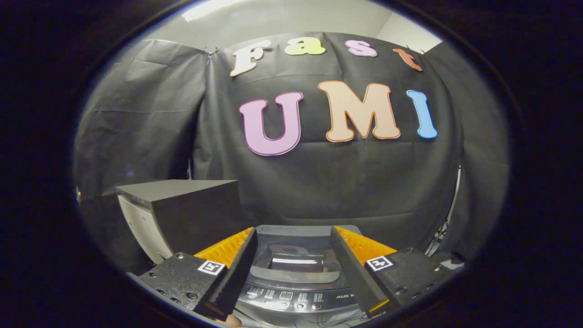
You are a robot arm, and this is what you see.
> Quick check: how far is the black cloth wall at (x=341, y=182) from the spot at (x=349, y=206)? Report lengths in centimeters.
about 12 centimeters
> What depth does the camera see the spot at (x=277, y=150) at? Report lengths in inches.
about 24 inches
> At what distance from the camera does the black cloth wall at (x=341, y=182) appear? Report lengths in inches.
about 23 inches
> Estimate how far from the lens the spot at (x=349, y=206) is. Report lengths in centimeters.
about 58 centimeters
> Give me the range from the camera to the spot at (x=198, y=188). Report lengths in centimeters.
about 30 centimeters
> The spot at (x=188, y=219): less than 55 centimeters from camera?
yes
